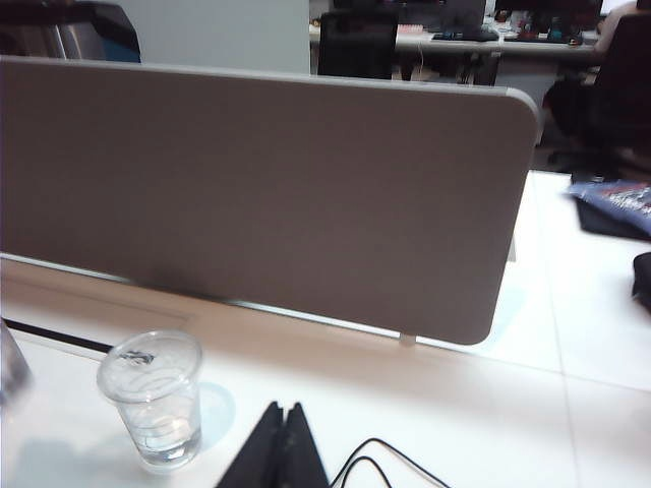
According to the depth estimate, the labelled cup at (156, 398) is forty-two centimetres from the camera.
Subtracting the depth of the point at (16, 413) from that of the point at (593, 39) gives two hundred sixty-three centimetres.
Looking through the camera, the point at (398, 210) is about fifty-four centimetres away.
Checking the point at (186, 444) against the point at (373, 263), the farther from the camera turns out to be the point at (373, 263).
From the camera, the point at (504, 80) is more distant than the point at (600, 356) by two hundred eighty-four centimetres.
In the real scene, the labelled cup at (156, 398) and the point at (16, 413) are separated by twenty-five centimetres, point to point.
